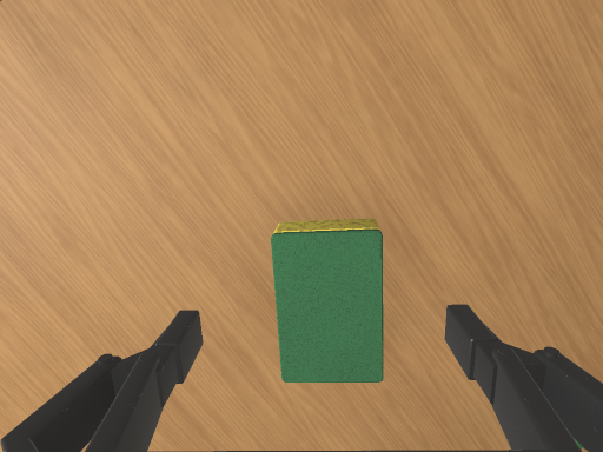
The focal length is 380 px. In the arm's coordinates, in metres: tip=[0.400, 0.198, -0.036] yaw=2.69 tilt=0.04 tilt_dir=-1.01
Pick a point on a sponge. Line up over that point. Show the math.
Sponge: at (329, 300)
Going straight down, the gripper lands at: (323, 274)
Offset right in the image ≈ 0.003 m
Offset up in the image ≈ -0.017 m
Image right, in the arm's axes = (cos(yaw), sin(yaw)) = (cos(2.69), sin(2.69)) = (-0.900, 0.436)
Image up, in the arm's axes = (-sin(yaw), cos(yaw)) = (-0.436, -0.900)
Move = offset right · image right + offset up · image up = 0.003 · (-0.900, 0.436) + (-0.017) · (-0.436, -0.900) = (0.005, 0.017) m
New position = tip + move = (0.400, 0.198) + (0.005, 0.017) = (0.405, 0.215) m
Distance to move = √(0.005² + 0.017²) = 0.018 m
Lined up before the move (within 0.02 m)? 0.018 < 0.02, so yes
